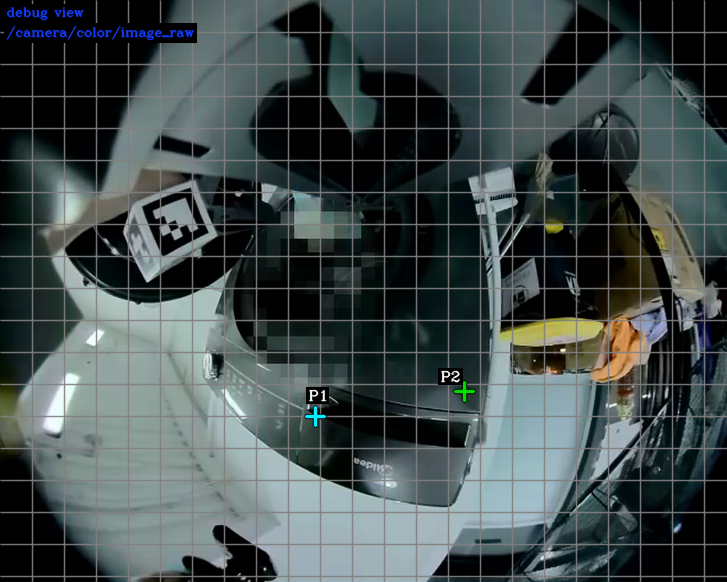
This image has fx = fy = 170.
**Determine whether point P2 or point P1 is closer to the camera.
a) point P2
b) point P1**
a)

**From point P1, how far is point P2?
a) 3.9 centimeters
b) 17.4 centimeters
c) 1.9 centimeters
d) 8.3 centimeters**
b)

